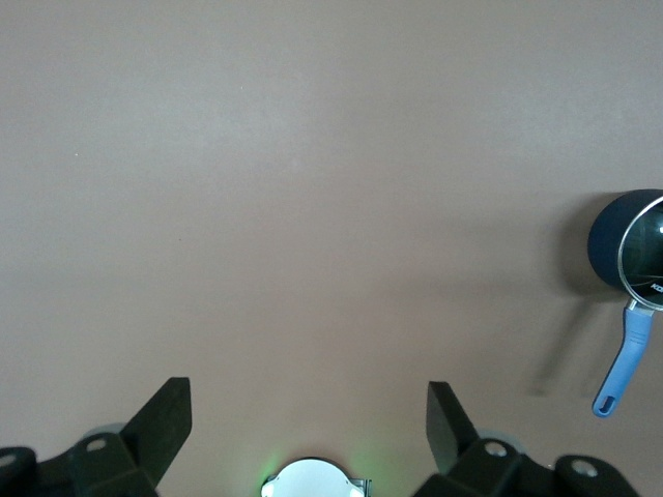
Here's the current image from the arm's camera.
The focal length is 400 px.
- Determine whether the point at (x=524, y=207) is located at a distance greater than 40 centimeters from the camera. (Y/N)
- Y
- Q: distance between the point at (x=298, y=258) and the point at (x=426, y=370)?
- 28.8 centimeters
- What's the distance between the point at (x=524, y=207) and the point at (x=252, y=207)?
- 42.4 centimeters
- Guess how far the point at (x=115, y=366) is from the lens.
- 70.6 centimeters
- How far does the camera sit from the point at (x=252, y=207)?
- 63.5 centimeters
